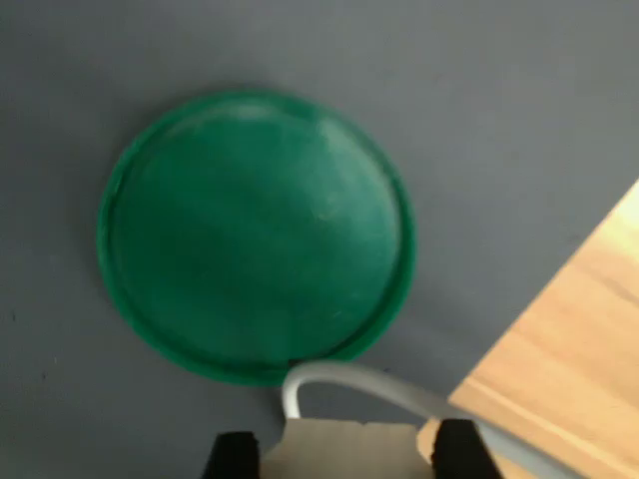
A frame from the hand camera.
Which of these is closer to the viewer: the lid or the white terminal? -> The white terminal
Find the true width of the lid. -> Approx. 9 centimetres
